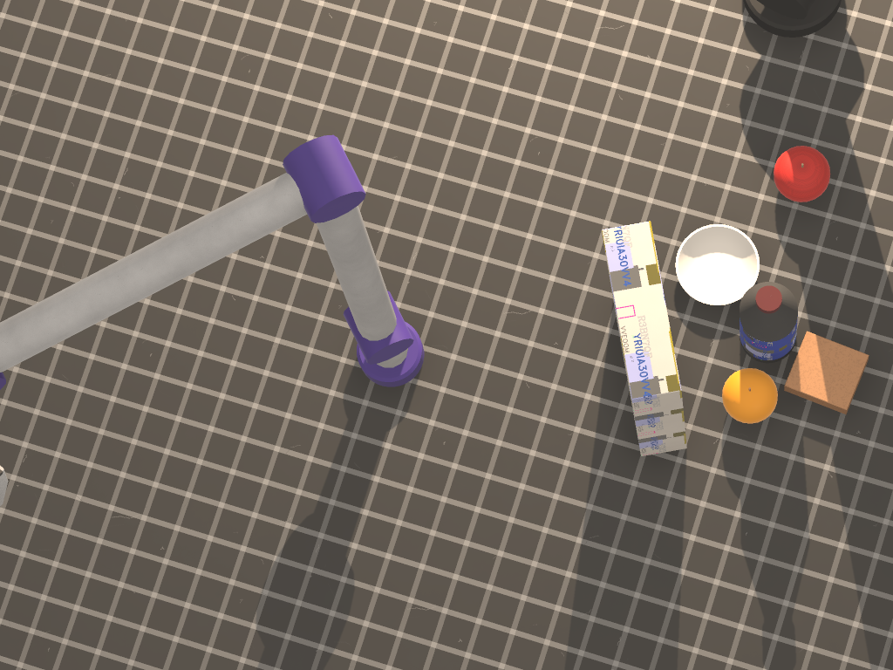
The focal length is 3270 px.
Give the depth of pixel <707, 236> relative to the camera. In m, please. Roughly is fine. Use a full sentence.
Relative to the camera, pixel <707, 236> sits at a depth of 3.9 m.
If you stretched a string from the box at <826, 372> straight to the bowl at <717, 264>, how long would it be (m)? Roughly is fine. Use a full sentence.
A string stretched from the box at <826, 372> to the bowl at <717, 264> would measure 0.2 m.
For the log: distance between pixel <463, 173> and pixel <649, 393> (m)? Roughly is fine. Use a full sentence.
Pixel <649, 393> lies at a distance from pixel <463, 173> of about 0.5 m.
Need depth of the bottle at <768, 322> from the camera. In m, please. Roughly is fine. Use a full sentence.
The camera depth at the bottle at <768, 322> is 3.8 m.
